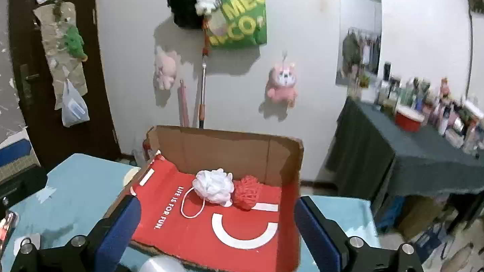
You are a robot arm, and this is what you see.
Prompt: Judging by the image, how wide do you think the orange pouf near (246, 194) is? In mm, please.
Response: 55 mm or so.

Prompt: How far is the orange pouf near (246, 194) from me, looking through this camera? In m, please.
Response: Roughly 0.41 m from the viewpoint.

